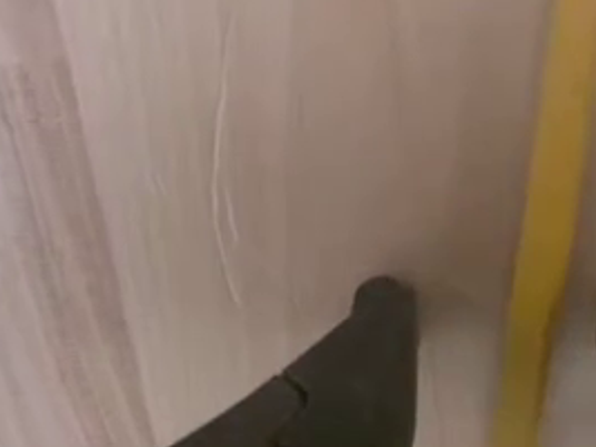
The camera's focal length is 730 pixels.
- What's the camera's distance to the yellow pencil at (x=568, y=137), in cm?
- Estimated at 9.2 cm.
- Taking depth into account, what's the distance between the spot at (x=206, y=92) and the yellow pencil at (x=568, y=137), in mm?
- Roughly 49 mm in a straight line.
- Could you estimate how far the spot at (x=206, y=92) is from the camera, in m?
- Its depth is about 0.103 m.
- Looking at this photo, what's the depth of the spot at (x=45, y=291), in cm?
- It's roughly 11.8 cm from the lens.
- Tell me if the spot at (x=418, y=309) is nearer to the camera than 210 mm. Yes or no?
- yes
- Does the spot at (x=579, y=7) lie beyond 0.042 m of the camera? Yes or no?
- yes
